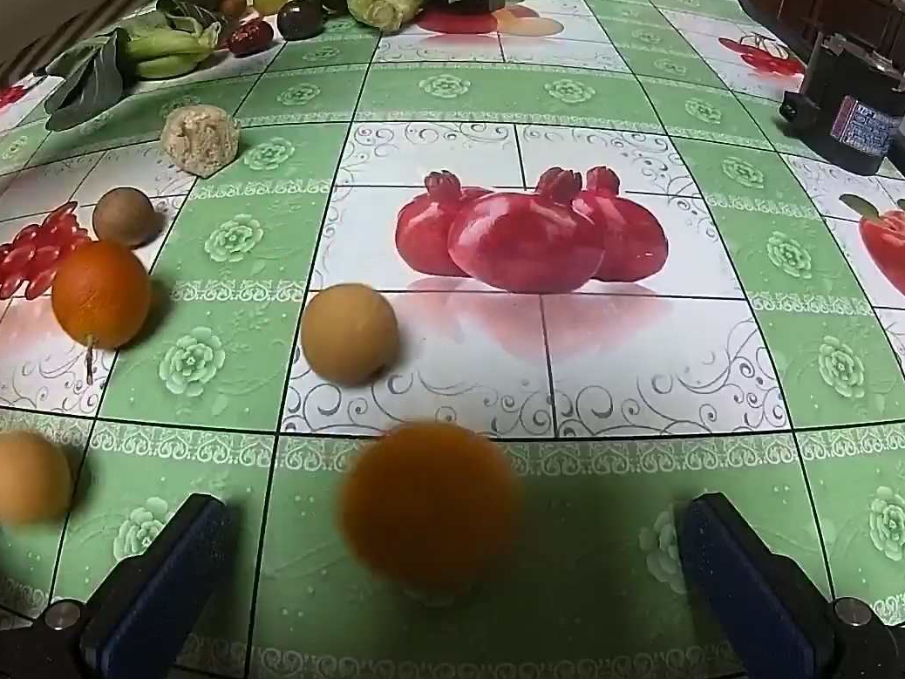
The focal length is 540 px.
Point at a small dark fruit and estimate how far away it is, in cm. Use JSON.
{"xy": [298, 18], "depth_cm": 26.2}
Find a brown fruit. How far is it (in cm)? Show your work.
Position in the image: (346, 322)
Endpoints: (349, 283), (349, 385)
Span in the image = 385 − 283 = 102 px
Real span ≈ 2.4 cm
Depth = focal length × real span / span in the image = 540 × 2.4 / 102 = 12.7 cm
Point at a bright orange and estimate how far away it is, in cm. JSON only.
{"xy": [99, 294], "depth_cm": 12.2}
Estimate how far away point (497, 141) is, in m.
0.199
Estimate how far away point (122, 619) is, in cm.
6.3
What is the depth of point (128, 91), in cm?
24.7
